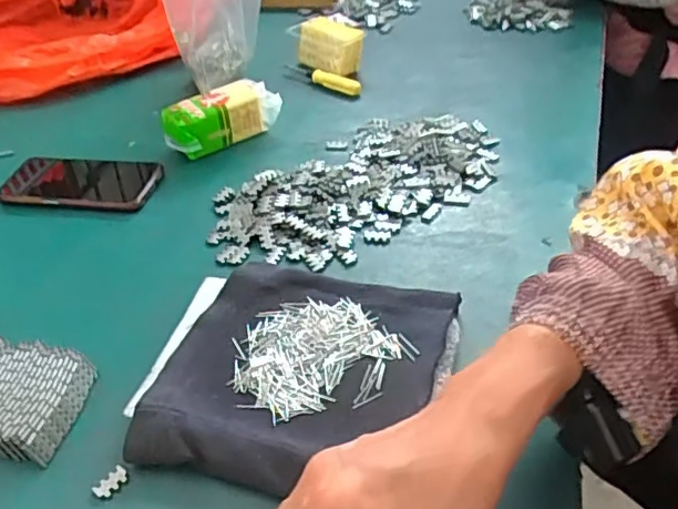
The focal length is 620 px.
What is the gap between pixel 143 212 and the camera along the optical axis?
57.8 cm

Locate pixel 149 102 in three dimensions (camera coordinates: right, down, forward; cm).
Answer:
(-22.7, -18.0, 73.4)

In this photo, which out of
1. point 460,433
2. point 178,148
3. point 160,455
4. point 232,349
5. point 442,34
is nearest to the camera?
point 460,433

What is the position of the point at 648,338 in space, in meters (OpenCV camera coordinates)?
(0.149, 0.042, 0.315)

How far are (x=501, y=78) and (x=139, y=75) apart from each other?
429 mm

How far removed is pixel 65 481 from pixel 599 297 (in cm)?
32.3

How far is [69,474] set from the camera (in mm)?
367

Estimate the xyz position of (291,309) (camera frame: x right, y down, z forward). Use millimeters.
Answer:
(-35, 40, 446)

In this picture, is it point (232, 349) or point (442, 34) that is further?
point (442, 34)

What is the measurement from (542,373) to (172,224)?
0.369 m

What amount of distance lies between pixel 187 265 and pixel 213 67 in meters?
0.292

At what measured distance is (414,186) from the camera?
572 millimetres

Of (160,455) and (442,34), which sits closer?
(160,455)

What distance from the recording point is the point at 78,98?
74.7 centimetres

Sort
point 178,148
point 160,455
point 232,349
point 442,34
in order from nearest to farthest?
point 160,455, point 232,349, point 178,148, point 442,34

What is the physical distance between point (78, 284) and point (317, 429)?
0.942 ft

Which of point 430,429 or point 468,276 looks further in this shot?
point 468,276

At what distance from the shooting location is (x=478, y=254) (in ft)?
1.656

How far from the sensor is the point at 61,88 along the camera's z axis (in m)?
0.767

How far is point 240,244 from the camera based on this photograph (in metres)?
0.528

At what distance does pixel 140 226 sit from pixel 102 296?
0.075m

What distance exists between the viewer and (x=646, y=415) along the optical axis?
0.309 m

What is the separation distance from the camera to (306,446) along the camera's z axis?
0.358 m
